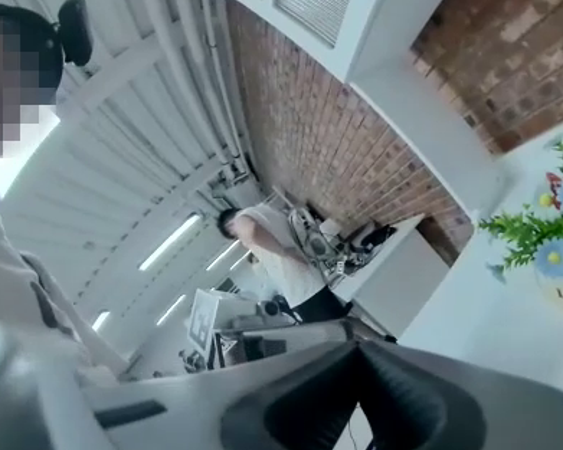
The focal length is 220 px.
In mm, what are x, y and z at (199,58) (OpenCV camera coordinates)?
(-667, -1185, 1430)

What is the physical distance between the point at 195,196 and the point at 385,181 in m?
3.204

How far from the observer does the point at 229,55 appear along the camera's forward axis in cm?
162.0

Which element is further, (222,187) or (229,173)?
(222,187)

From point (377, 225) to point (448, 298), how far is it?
4.189 feet

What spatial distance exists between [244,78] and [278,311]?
2.031 m

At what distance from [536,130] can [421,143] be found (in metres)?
0.376

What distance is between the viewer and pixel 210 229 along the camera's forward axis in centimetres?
488.6

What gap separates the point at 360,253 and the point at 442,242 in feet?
1.674

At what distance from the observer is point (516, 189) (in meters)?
0.354

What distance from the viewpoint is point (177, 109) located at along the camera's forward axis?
2199 mm

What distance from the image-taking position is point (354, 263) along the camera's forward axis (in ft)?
4.065

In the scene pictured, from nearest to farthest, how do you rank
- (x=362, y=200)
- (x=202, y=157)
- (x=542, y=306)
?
(x=542, y=306) < (x=362, y=200) < (x=202, y=157)

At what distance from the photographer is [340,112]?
105.8 cm

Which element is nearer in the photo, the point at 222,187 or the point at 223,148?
the point at 223,148

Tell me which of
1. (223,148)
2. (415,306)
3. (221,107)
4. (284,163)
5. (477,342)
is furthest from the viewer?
(223,148)

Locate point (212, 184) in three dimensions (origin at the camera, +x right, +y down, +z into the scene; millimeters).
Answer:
(-1179, -672, 3809)

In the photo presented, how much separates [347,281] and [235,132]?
81.58 inches

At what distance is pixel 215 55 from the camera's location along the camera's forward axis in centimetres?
148.0

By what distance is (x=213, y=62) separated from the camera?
1554 mm

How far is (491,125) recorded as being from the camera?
430 mm

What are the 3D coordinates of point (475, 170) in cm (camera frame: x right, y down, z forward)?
(50.6, -16.1, 42.2)

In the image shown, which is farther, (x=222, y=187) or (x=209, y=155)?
(x=222, y=187)
